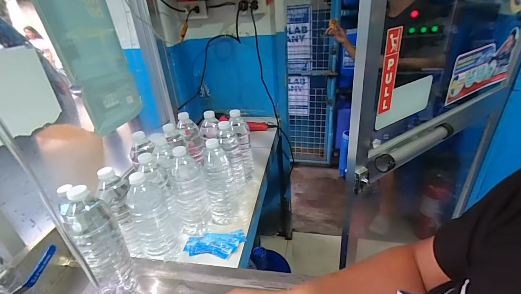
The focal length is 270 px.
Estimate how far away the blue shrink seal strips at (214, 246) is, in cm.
70.6
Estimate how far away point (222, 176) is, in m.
0.684
